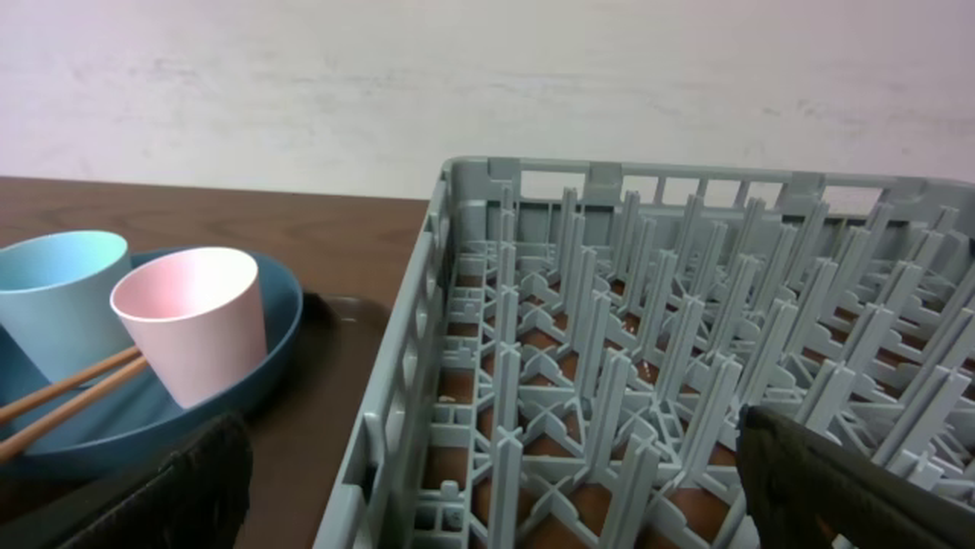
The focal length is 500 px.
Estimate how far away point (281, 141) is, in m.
0.589
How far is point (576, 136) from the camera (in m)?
0.557
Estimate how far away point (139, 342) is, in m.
0.268
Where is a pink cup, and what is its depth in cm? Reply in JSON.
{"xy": [188, 298], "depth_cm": 31.0}
